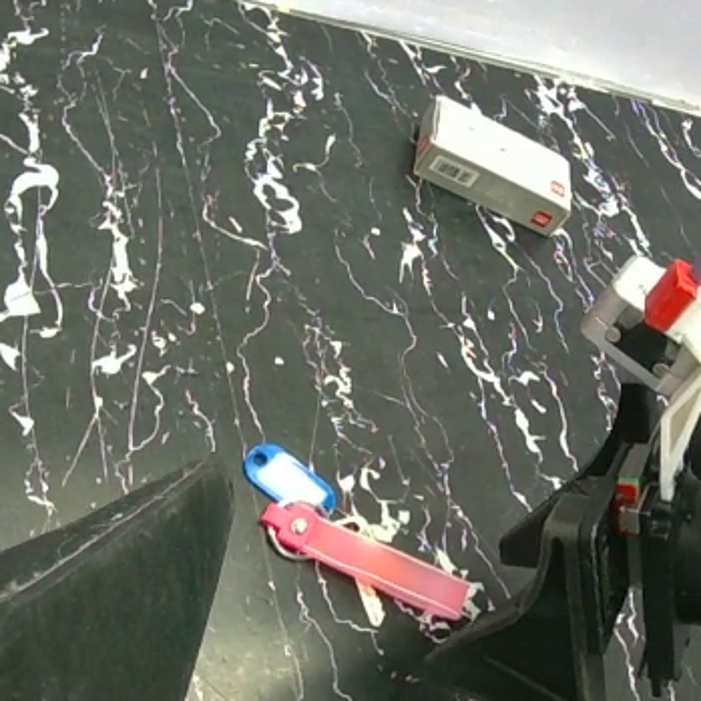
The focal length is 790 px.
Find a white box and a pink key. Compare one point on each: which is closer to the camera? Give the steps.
White box: pixel (481, 161), depth ≈ 53.5 cm
Pink key: pixel (294, 525), depth ≈ 36.5 cm
Depths: 36.5 < 53.5
Answer: pink key
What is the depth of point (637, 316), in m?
0.257
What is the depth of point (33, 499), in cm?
31.8
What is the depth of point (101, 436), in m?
0.344
